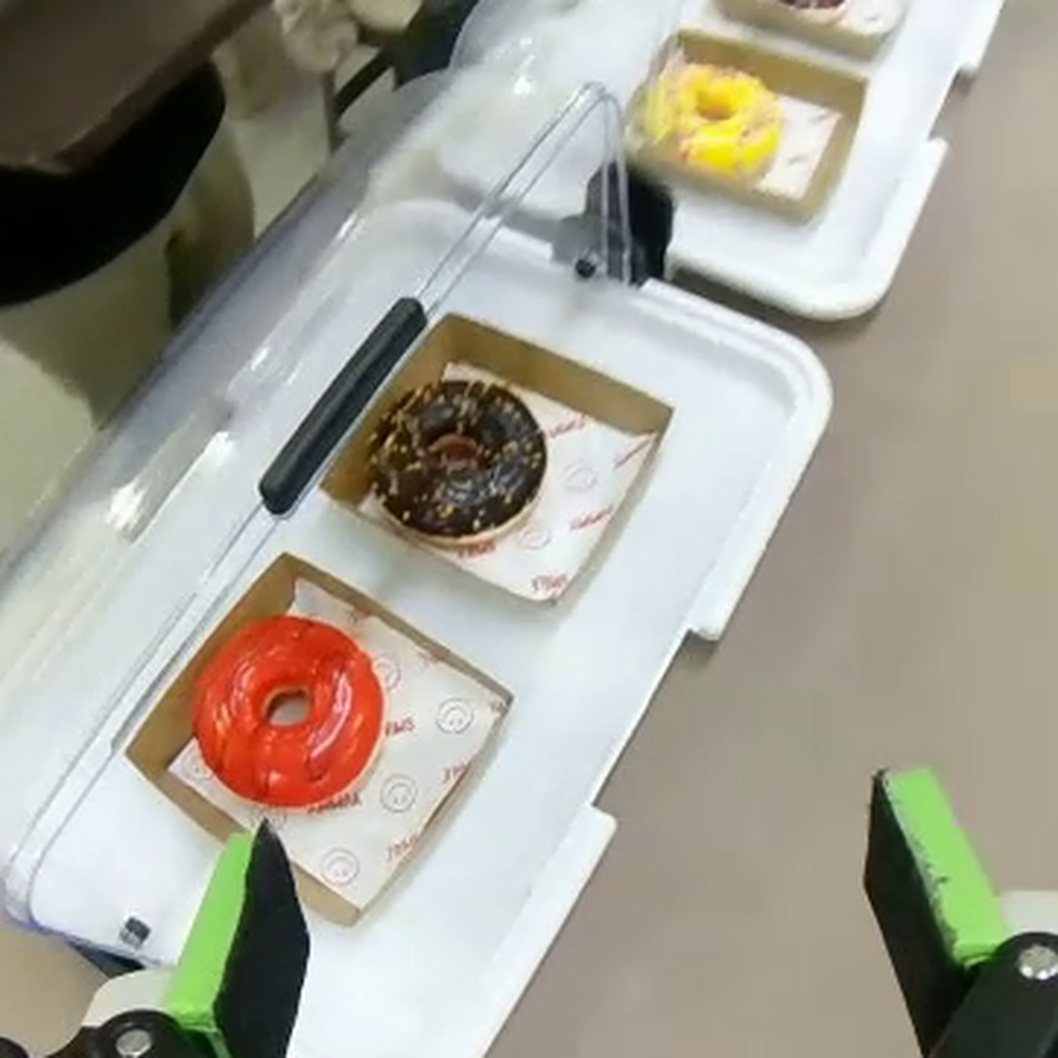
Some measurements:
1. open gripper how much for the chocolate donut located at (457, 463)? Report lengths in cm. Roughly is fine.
9
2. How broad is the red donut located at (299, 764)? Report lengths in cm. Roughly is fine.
9
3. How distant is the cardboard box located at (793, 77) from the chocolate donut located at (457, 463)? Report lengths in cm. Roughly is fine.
38
